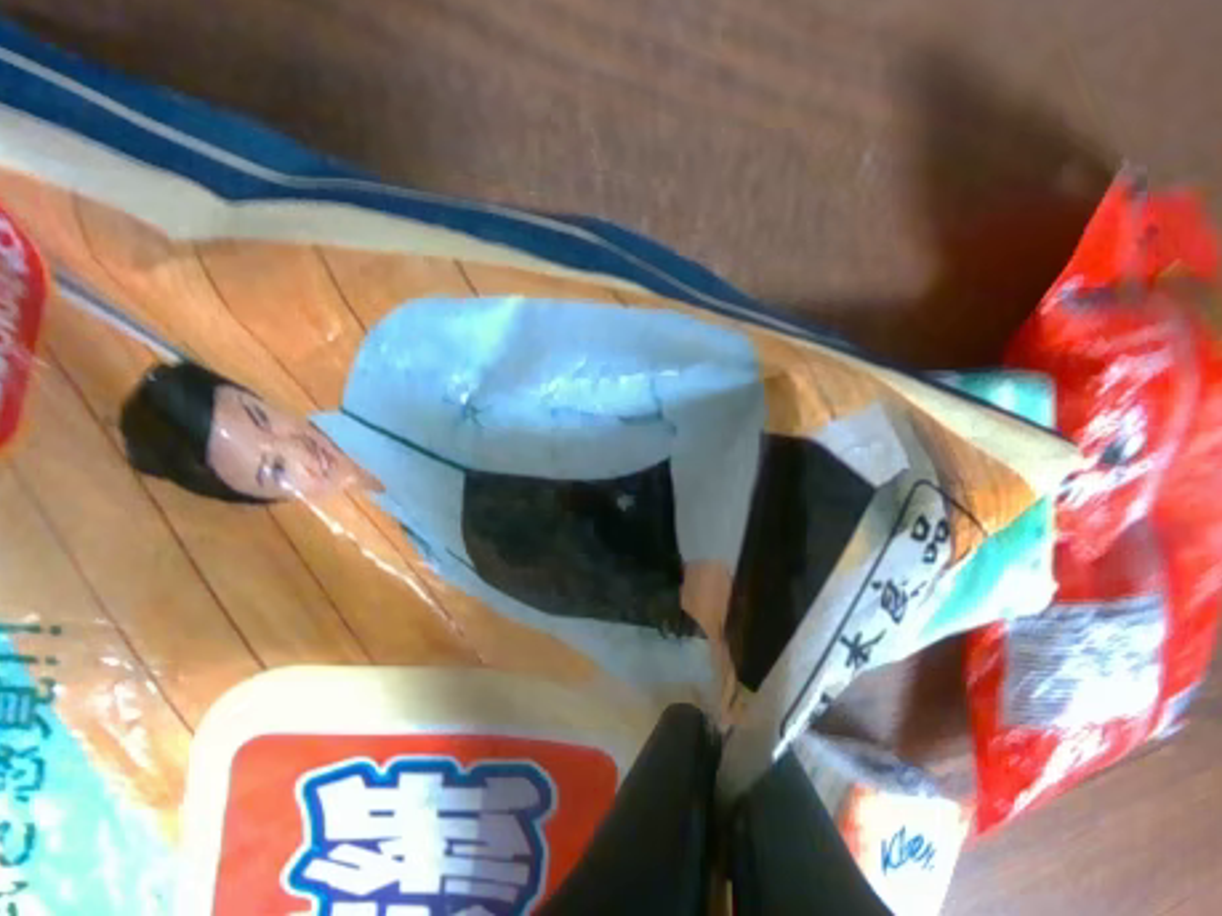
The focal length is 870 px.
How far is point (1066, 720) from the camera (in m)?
0.207
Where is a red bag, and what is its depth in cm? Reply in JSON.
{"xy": [1084, 672], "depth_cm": 20.8}
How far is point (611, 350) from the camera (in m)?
0.133
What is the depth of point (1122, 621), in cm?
21.2
